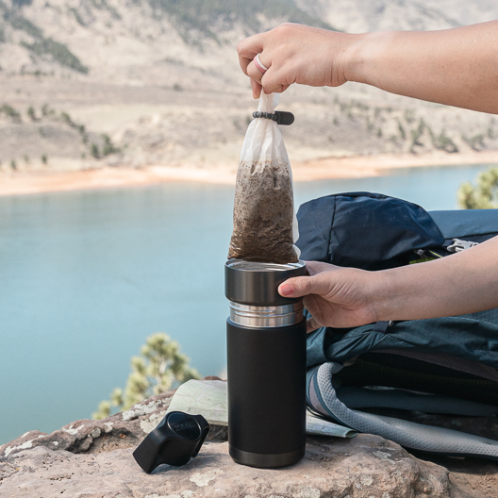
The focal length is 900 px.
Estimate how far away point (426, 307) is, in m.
0.839
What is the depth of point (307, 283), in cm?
80.8
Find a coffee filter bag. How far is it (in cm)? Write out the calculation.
Position in the image: (264, 195)
Edge pixels: (262, 91), (264, 261)
Apparent span = √((264 − 262)² + (261 − 91)²) = 170 px
Physical span ≈ 15.7 cm
Depth = focal length × physical span / apparent span = 900 × 15.7 / 170 = 83.1 cm
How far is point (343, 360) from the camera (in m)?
0.984
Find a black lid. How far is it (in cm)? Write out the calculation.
Position in the image: (173, 440)
Edge pixels: (137, 462), (206, 420)
Apparent span = √((206 − 137)² + (462 − 420)²) = 81 px
Physical span ≈ 7.5 cm
Depth = focal length × physical span / apparent span = 900 × 7.5 / 81 = 83.3 cm
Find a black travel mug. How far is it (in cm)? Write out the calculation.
Position in the image: (264, 365)
Edge pixels: (260, 263), (270, 467)
Apparent span = √((270 − 260)² + (467 − 263)²) = 204 px
Physical span ≈ 18.7 cm
Depth = focal length × physical span / apparent span = 900 × 18.7 / 204 = 82.5 cm
